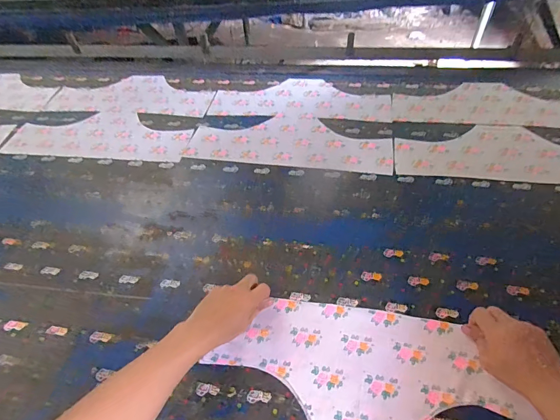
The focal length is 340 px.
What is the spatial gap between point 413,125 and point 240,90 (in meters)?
0.49

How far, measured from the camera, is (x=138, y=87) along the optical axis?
1046 millimetres

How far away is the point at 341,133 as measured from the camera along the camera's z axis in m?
0.82

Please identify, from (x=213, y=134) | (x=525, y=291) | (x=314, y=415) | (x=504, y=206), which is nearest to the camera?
(x=314, y=415)

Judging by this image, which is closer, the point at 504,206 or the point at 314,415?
the point at 314,415

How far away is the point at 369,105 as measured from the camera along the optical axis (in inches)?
34.43

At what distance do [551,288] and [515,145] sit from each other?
345 mm

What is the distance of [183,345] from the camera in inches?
16.90

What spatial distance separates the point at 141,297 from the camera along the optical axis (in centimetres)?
59.6

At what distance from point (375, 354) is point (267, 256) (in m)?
0.24

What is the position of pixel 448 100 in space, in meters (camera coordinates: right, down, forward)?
(0.432, -0.281, 0.859)

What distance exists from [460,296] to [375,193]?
0.25 m

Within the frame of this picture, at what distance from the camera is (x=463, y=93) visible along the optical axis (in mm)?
870

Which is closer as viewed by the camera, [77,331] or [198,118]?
[77,331]

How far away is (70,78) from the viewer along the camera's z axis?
1.15 meters

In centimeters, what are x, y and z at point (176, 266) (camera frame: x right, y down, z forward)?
(-18.5, 10.1, 62.5)

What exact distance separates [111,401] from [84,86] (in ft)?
3.40

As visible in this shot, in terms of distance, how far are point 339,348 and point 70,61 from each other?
132.1 cm

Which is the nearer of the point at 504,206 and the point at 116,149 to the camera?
the point at 504,206

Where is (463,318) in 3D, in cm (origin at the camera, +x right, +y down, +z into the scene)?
(28.0, 16.6, 51.0)

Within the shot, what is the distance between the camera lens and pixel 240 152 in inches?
31.70

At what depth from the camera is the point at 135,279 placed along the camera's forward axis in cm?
61.7

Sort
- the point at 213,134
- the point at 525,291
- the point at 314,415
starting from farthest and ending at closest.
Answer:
the point at 213,134 > the point at 525,291 > the point at 314,415
